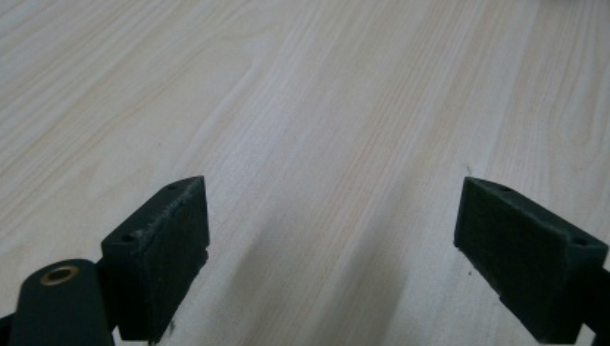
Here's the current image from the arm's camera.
depth of the surface at x=447, y=283 ... 0.123m
real distance the surface at x=78, y=306 to the surface at x=97, y=96 ... 0.132m
the surface at x=97, y=96 distance from viewpoint ... 0.153m
spatial distance the surface at x=375, y=226 to the surface at x=190, y=75 ... 0.115m
depth gap the surface at x=190, y=75 vs the surface at x=375, y=226 ... 0.028m
dist the surface at x=447, y=283 to the surface at x=275, y=64 ... 0.128m
estimated depth of the surface at x=78, y=306 ... 0.053m
